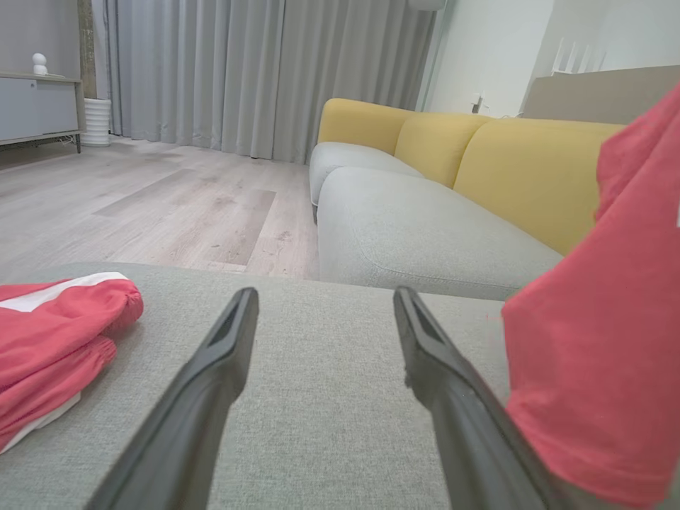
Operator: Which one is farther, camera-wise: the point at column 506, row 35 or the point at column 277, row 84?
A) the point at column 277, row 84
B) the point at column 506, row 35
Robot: A)
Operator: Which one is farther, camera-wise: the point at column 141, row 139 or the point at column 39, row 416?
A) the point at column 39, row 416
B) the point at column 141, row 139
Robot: B)
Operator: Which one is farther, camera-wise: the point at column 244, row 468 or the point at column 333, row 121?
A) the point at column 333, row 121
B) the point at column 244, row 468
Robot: A)
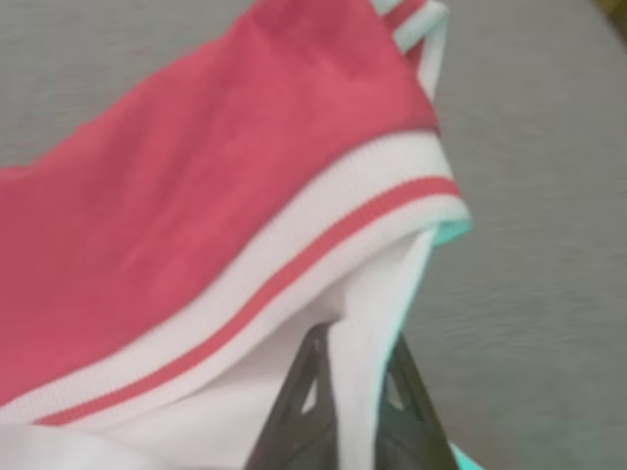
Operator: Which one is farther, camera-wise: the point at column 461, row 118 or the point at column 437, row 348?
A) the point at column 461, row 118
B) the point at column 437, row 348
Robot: A)
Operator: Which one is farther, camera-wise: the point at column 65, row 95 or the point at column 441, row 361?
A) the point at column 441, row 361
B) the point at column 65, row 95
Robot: B)
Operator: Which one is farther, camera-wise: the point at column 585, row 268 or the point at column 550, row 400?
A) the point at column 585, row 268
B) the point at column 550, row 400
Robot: A)
